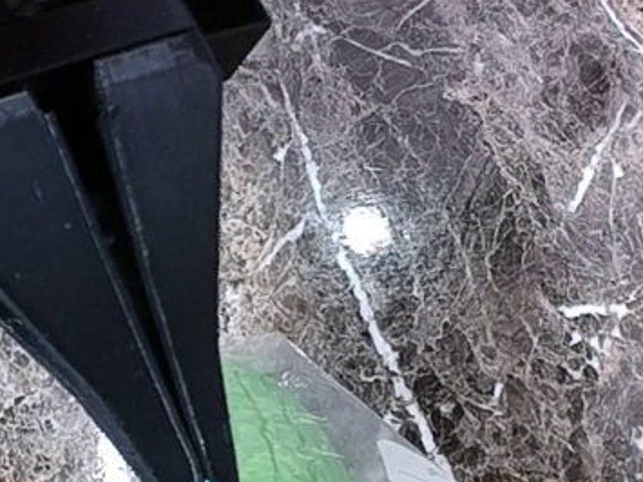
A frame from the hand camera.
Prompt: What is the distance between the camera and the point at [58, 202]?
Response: about 7.6 centimeters

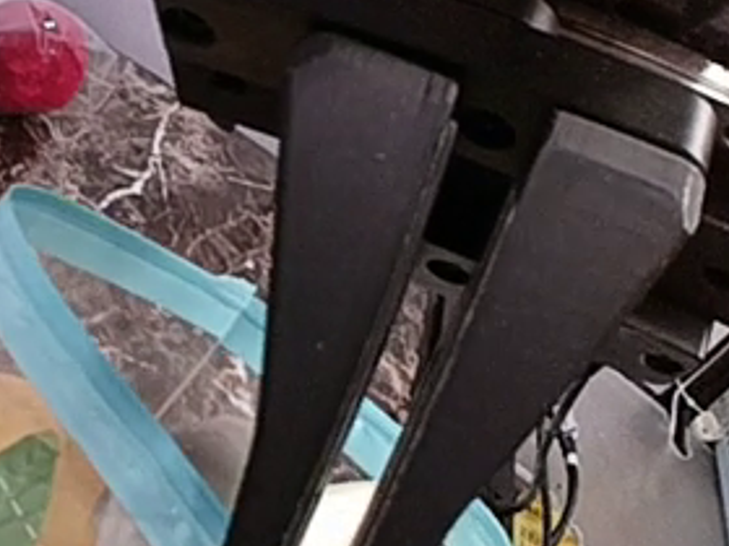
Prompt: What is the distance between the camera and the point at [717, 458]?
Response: about 81.3 centimeters

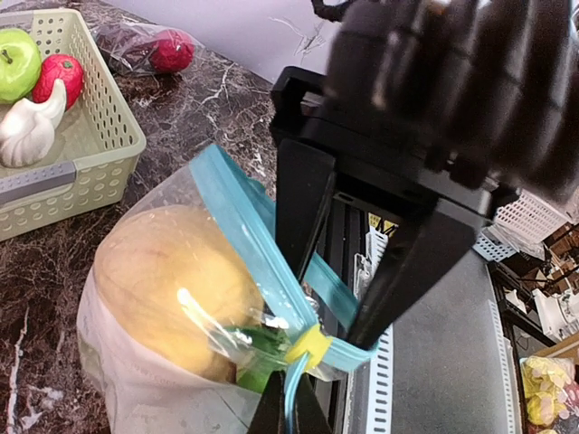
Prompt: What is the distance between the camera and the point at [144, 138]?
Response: about 22.7 centimeters

